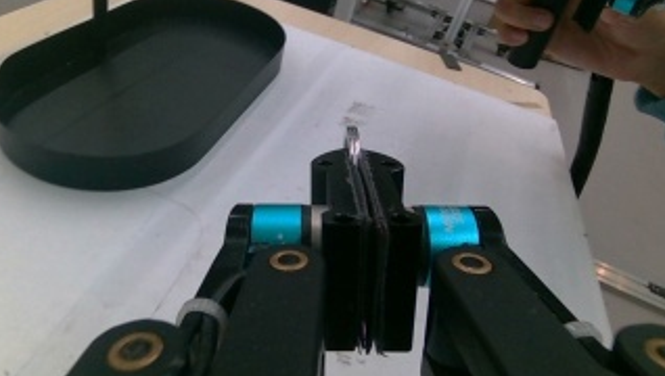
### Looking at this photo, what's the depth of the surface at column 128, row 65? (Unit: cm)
38.6

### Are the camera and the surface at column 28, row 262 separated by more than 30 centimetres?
Nope.

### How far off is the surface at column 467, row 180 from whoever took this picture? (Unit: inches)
15.5

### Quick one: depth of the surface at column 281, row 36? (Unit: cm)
45.0

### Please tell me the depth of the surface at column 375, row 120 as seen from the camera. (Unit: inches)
16.9

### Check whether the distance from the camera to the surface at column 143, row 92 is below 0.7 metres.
Yep.

